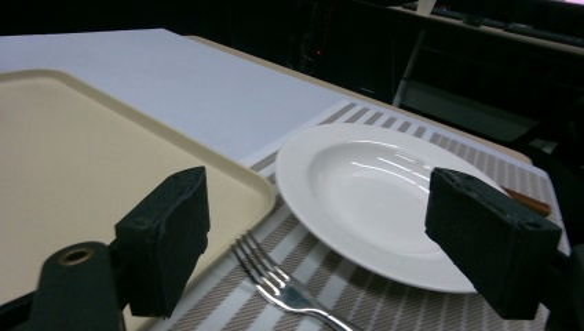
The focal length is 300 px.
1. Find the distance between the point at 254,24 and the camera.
Roughly 167.7 centimeters.
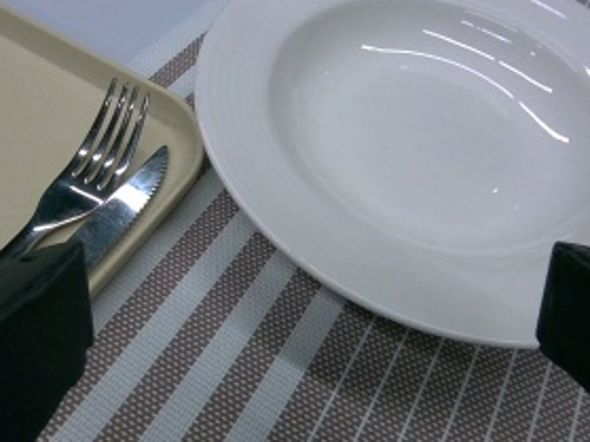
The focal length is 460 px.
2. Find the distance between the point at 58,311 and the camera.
Roughly 7.1 centimeters.
